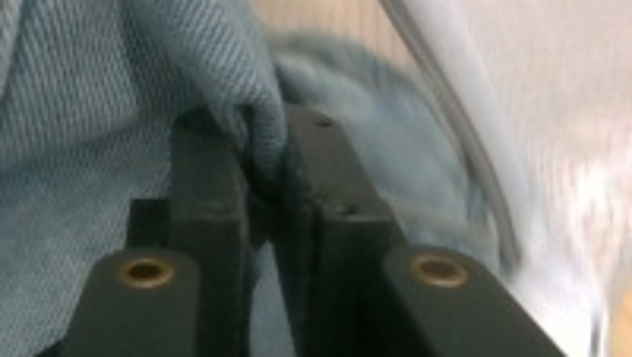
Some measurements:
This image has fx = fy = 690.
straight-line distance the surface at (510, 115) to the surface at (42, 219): 18.6 cm
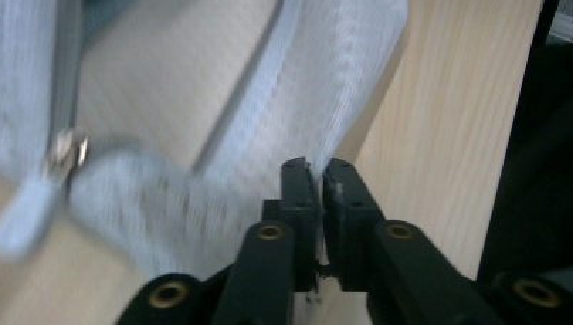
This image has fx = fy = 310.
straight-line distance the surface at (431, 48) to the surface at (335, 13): 5.1 cm
